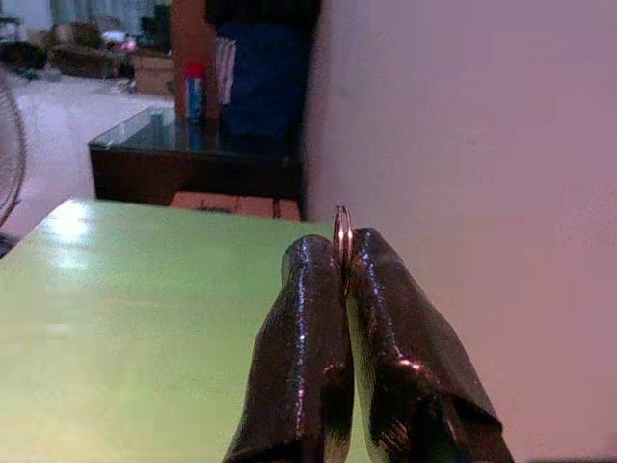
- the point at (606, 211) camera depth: 159 millimetres
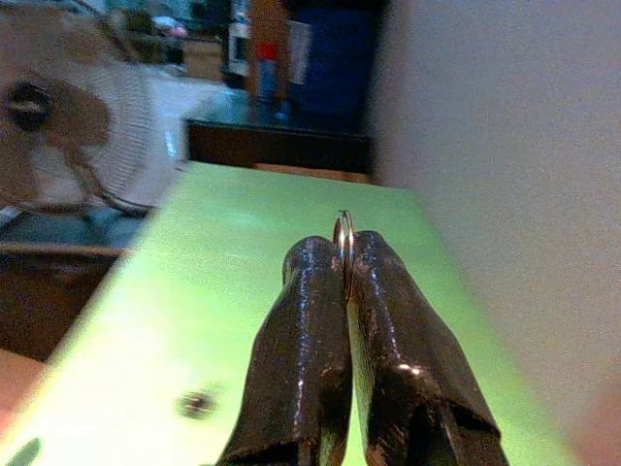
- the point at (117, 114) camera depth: 833 millimetres
